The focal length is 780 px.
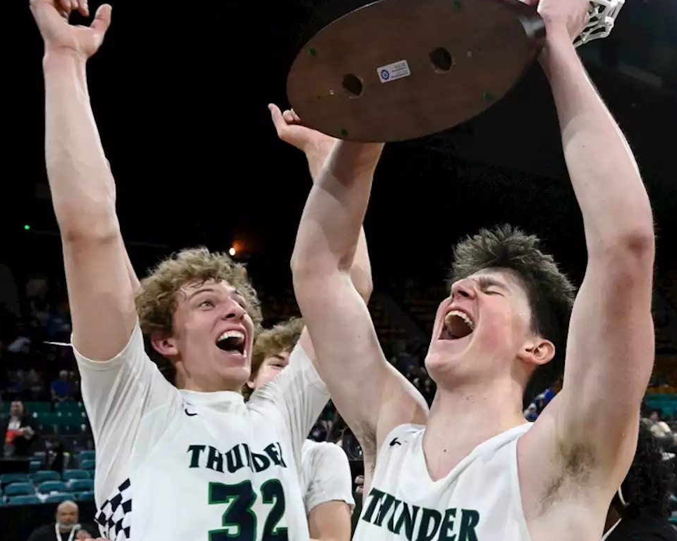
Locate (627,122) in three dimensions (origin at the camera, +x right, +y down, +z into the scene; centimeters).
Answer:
(484, -248, 1303)

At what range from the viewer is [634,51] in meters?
11.5

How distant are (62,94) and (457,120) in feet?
2.71

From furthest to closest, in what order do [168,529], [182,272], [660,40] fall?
[660,40], [182,272], [168,529]

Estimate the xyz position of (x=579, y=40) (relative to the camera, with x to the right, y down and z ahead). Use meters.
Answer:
(0.47, -0.44, 1.52)

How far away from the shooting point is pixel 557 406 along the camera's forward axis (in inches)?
51.8

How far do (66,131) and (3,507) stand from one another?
16.9ft

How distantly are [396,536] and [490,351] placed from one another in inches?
15.7

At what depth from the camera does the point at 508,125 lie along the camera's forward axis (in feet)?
41.9

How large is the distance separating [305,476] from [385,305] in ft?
62.1

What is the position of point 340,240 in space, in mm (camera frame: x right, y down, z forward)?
(5, -70, 1807)

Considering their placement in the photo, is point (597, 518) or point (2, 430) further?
point (2, 430)

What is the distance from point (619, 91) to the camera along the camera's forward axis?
12205 millimetres

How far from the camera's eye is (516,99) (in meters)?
11.8

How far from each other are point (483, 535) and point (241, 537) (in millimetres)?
598

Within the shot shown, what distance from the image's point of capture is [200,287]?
209cm

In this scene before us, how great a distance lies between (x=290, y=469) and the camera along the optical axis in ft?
6.17

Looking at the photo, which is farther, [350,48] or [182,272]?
[182,272]

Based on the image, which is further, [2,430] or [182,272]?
[2,430]

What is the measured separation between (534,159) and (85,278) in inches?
514

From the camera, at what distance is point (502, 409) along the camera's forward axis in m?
1.51

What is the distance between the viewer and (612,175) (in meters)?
1.28

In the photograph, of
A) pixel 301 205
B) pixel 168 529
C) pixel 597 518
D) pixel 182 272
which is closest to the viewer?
pixel 597 518
